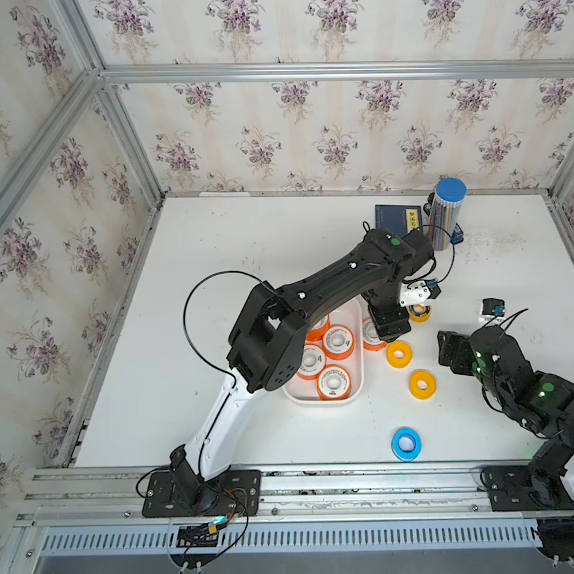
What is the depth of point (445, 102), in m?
1.071
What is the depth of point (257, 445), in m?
0.863
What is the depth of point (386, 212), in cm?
118.2
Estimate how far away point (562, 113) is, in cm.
109.0
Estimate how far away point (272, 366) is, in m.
0.541
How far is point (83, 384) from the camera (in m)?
0.924
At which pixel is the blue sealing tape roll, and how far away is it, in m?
(406, 444), 0.802 m
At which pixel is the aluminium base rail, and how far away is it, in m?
(403, 508), 0.739 m
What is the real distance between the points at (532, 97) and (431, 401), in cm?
77.2
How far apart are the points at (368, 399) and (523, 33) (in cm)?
86.5
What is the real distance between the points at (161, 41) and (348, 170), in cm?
56.6
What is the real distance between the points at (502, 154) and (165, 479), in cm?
111.4
